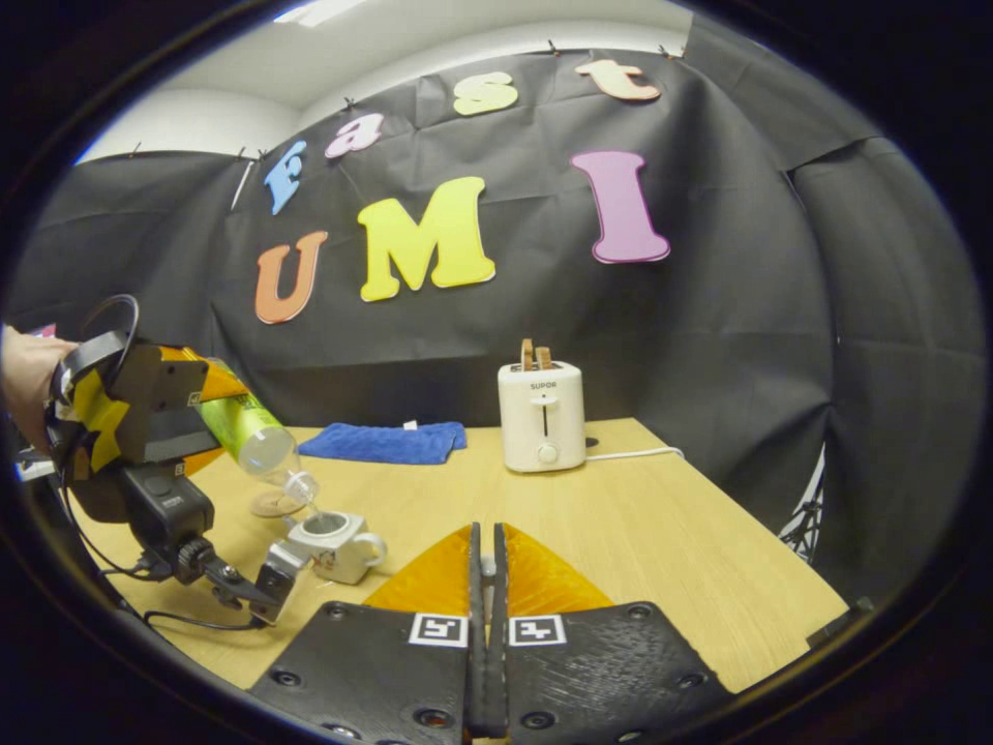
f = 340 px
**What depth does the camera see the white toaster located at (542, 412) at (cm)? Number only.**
46.9

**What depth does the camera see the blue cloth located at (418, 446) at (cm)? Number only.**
63.7

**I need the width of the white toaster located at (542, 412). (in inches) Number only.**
4.6

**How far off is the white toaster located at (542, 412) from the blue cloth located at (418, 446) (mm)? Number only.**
277

